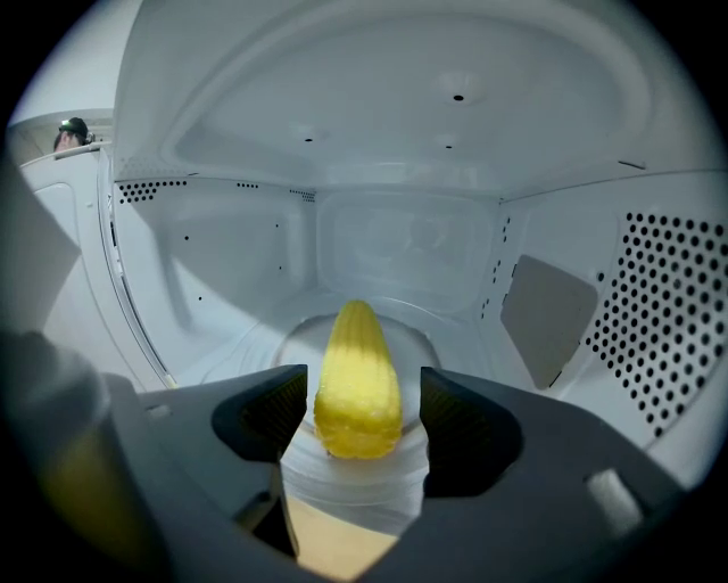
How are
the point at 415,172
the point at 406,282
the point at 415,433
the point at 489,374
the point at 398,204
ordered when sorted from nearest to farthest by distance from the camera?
1. the point at 415,433
2. the point at 489,374
3. the point at 415,172
4. the point at 398,204
5. the point at 406,282

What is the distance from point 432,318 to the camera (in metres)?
0.235

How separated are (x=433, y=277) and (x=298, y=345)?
205 millimetres

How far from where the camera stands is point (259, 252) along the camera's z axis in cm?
21.6

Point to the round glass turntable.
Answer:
(297, 342)

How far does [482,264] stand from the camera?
8.17 inches

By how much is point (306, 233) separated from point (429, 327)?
241mm

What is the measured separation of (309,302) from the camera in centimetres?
26.4

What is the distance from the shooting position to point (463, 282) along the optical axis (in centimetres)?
22.7

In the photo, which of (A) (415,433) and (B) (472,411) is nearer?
(B) (472,411)

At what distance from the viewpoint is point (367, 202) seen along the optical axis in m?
0.241

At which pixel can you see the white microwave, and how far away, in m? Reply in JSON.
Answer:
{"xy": [408, 244], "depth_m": 0.241}

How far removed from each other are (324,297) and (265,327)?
10.6 cm

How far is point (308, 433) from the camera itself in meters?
0.099

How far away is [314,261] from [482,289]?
27.4 centimetres

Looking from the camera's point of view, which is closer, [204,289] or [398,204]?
[204,289]

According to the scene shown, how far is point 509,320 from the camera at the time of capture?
0.433 feet

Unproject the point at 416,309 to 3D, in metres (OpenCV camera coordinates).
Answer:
(0.082, 0.032, 0.256)

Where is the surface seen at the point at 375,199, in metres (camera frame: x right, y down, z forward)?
(0.019, -0.130, 0.235)

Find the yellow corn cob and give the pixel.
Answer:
[356, 377]
